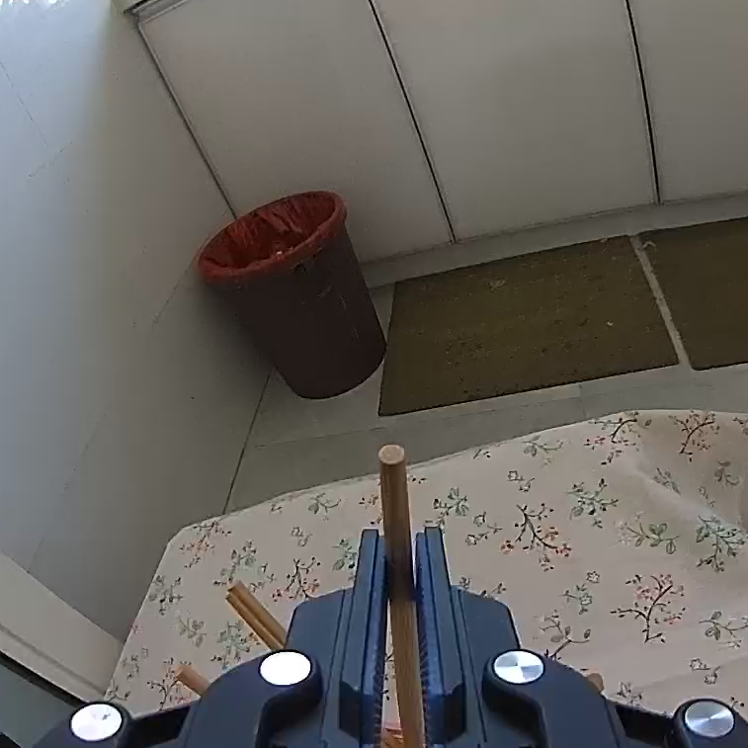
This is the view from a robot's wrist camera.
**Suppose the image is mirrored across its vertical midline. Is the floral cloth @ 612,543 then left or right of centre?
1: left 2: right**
1

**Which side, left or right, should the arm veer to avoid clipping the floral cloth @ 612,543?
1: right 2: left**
2

